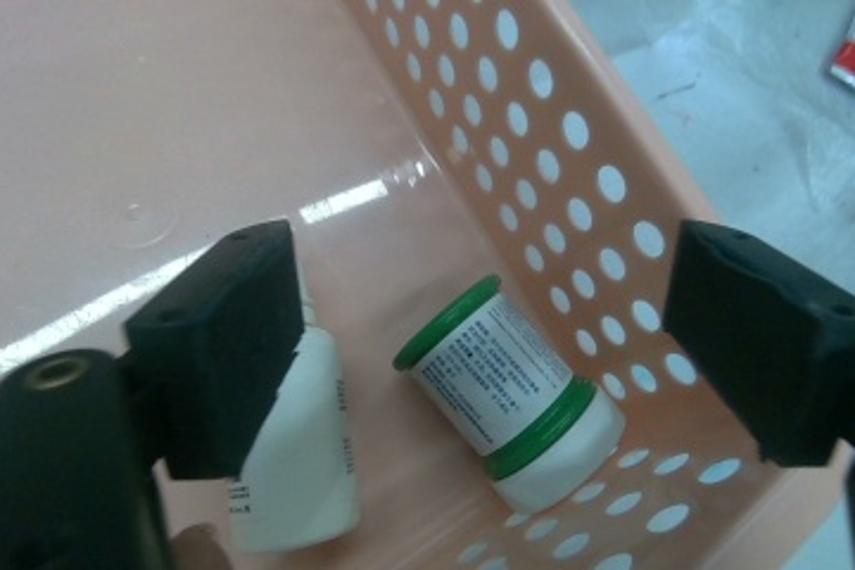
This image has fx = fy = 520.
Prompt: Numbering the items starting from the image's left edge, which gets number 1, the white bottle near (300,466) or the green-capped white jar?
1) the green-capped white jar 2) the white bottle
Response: 2) the white bottle

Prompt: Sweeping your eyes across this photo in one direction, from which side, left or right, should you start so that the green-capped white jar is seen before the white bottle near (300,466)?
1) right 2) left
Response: 1) right

